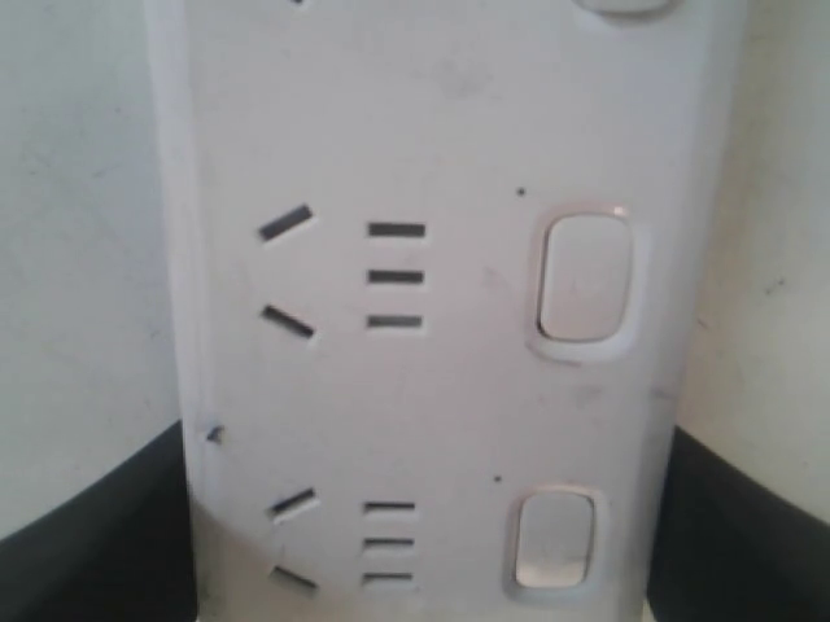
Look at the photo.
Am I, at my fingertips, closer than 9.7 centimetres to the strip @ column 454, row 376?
Yes.

